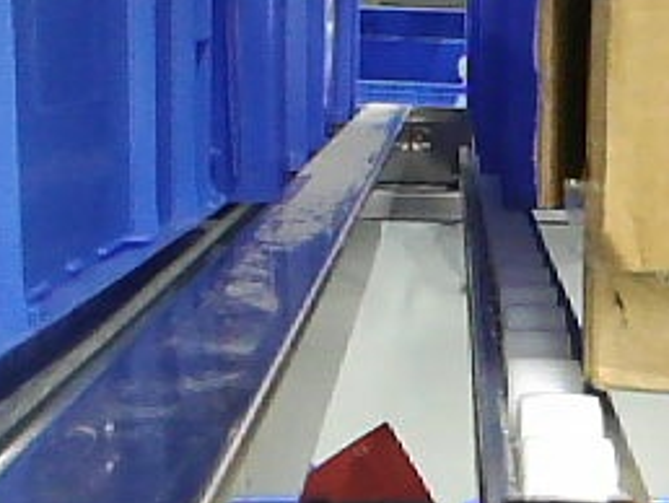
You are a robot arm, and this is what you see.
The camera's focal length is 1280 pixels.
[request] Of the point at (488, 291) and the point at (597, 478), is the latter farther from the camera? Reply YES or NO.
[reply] NO
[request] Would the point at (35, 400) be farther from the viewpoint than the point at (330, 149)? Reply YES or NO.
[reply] NO
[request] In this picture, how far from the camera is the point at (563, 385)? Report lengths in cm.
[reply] 37.2 centimeters, roughly.
